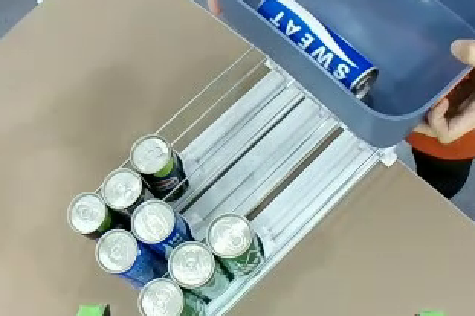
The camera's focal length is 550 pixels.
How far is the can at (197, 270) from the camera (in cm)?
61.5
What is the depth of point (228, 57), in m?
0.845
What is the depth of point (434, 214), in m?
0.718
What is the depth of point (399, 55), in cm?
57.5
